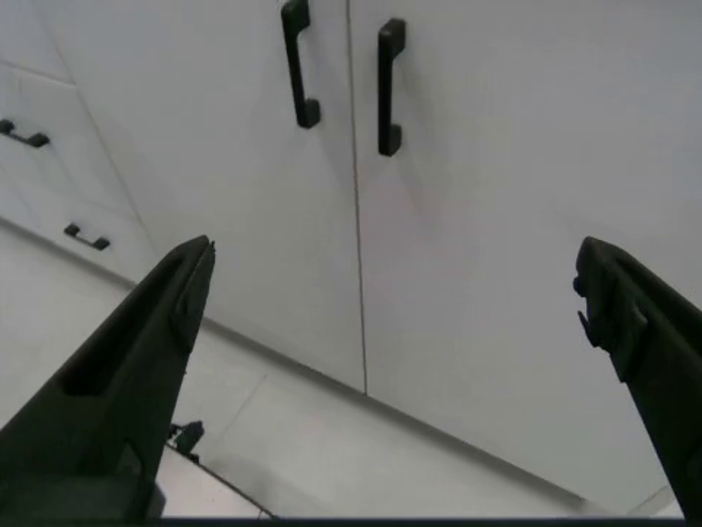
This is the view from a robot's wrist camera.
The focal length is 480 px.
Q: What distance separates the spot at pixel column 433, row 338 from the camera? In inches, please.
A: 21.5
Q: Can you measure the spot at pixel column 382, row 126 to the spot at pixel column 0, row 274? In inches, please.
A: 44.6
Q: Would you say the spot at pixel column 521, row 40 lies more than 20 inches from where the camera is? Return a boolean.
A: false
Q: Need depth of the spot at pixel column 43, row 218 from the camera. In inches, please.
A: 37.9
